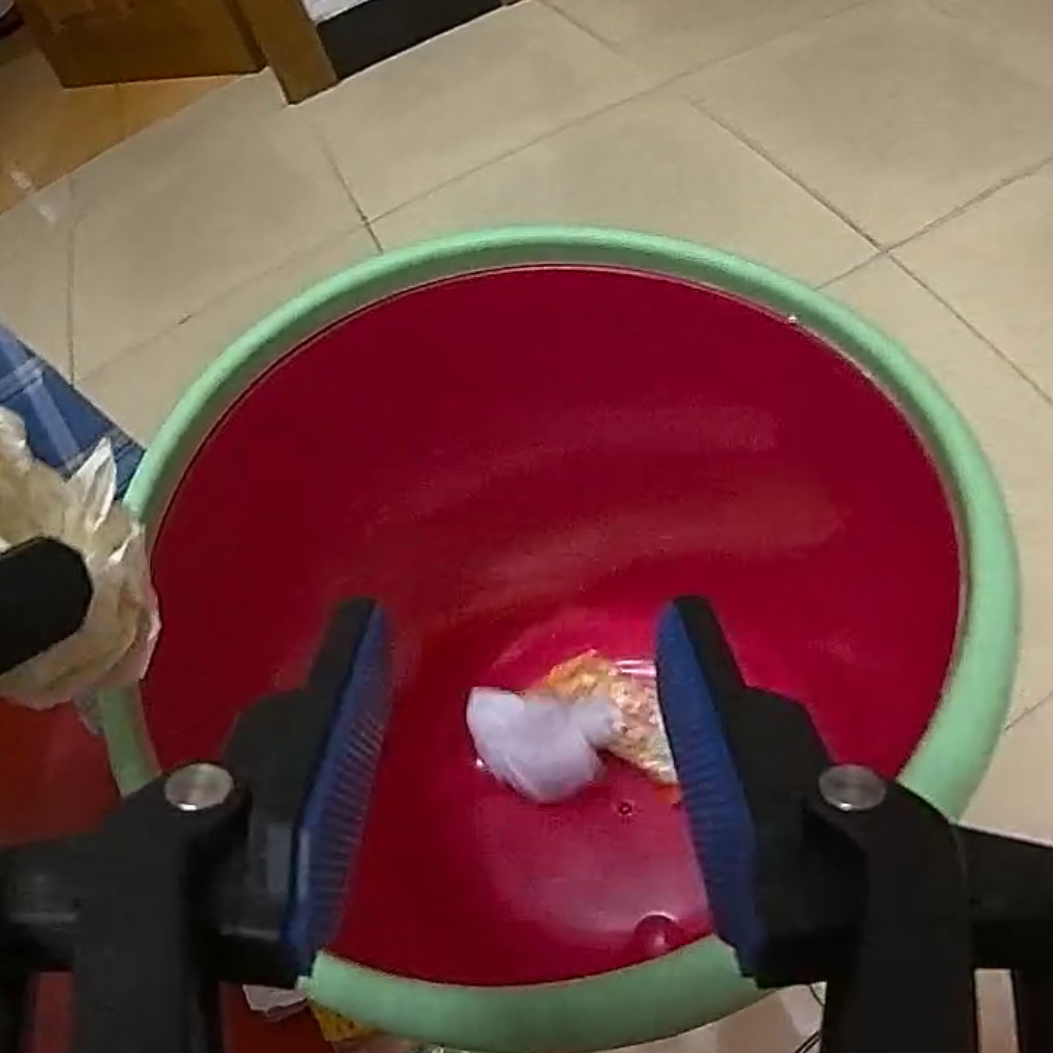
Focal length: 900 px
[INFO] width of the white tissue seen at (543, 745): 58 mm
